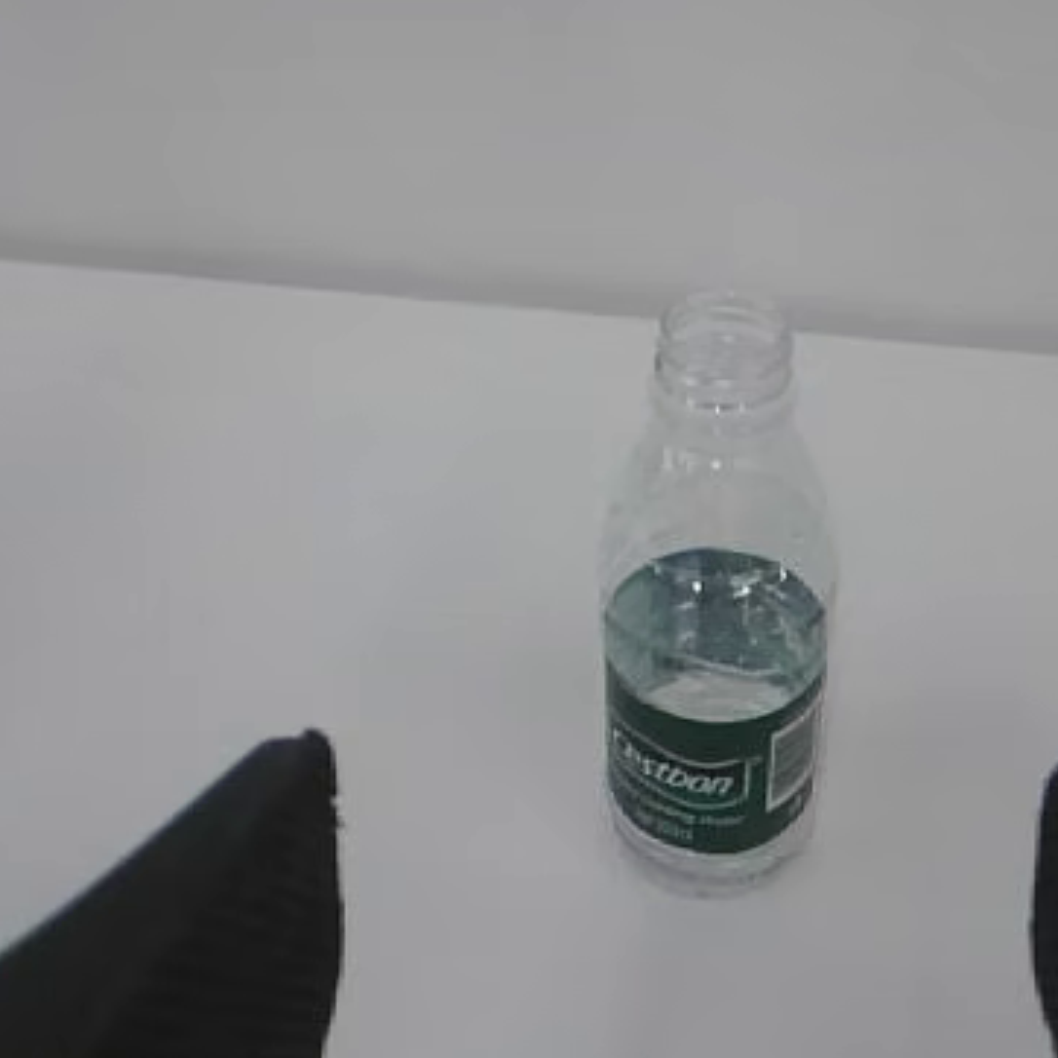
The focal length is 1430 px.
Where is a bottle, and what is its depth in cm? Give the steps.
Position in the image: (717, 536)
Opposite edges: (603, 594), (834, 594)
Span in the image = 834 - 603 = 231 px
Actual span: about 5.5 cm
Depth = focal length * actual span / span in the image = 1430 * 5.5 / 231 = 34.0 cm
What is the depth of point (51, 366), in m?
0.585
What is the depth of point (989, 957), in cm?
38.0
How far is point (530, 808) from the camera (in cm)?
41.8
